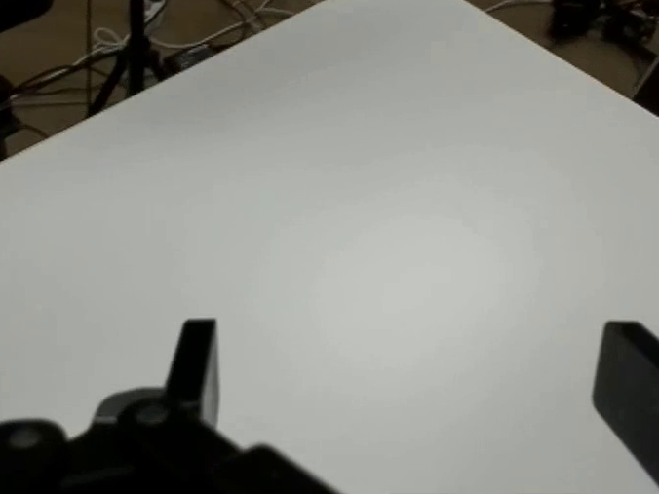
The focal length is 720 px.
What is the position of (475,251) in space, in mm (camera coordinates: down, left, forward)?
(4, -99, 499)

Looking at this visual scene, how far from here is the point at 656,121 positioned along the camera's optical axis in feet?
2.126

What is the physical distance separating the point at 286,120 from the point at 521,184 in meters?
0.184

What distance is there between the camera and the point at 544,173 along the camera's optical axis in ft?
1.864

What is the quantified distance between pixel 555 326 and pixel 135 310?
0.874 ft

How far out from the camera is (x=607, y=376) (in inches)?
6.31

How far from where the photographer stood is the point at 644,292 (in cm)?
51.0

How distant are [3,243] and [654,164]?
1.642 ft

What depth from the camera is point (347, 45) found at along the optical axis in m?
0.622

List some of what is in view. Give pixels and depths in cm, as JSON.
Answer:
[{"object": "tripod", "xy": [134, 15], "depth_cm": 101.4}]

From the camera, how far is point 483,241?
507 millimetres

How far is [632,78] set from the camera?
2.099 meters

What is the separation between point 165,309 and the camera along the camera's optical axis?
413 mm

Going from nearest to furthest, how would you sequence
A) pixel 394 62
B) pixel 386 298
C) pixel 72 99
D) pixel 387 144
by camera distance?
pixel 386 298
pixel 387 144
pixel 394 62
pixel 72 99

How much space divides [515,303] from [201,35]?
1.545 m

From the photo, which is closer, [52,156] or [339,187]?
[52,156]

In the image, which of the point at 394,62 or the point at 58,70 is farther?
the point at 58,70

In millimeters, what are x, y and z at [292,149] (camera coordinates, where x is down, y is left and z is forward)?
(-71, 27, 523)
